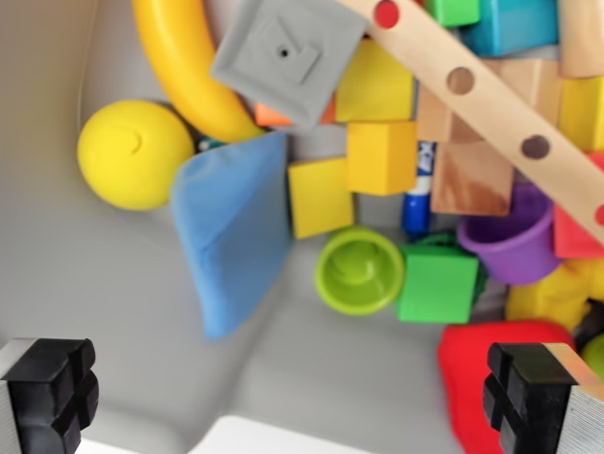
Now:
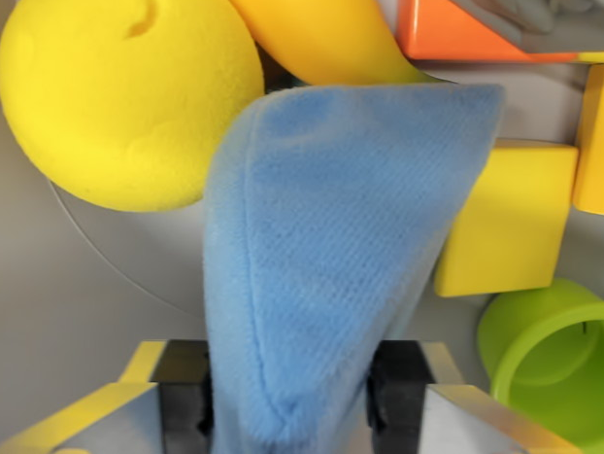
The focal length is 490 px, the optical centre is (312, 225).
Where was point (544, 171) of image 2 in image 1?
[329, 171]
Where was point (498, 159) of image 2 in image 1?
[304, 167]
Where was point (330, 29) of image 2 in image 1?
[216, 118]
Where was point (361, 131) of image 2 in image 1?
[224, 163]
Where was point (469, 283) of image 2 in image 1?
[300, 227]
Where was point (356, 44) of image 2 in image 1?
[229, 123]
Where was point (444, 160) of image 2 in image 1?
[258, 172]
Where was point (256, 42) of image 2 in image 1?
[188, 122]
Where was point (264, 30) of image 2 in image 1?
[189, 119]
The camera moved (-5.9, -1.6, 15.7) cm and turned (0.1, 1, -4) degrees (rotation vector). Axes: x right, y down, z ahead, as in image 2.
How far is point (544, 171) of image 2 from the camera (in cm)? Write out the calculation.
Same point in image 1: (329, 171)
Lens distortion: small
Corrected for the turn = (329, 171) rotated by (-0.1, -1, 4) degrees = (324, 173)
Disparity in x = 324 - 544 = -220 px
Pixels from centre = 324 - 312 = 12 px
Depth = (focal length × move right - pixels from centre × move ahead) / disparity = (490 × (-5.9) - 12 × 15.7) / (-220) = (-2891 - 188.4) / (-220) = -3079.4 / (-220) = 14.0 cm
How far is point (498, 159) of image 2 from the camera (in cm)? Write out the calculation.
Same point in image 1: (304, 167)
Lens distortion: small
Corrected for the turn = (304, 167) rotated by (-0.1, -1, 4) degrees = (299, 167)
Disparity in x = 299 - 498 = -199 px
Pixels from centre = 299 - 312 = -13 px
Depth = (focal length × move right - pixels from centre × move ahead) / disparity = (490 × (-5.9) - (-13) × 15.7) / (-199) = (-2891 - (-204.1)) / (-199) = -2686.9 / (-199) = 13.5 cm
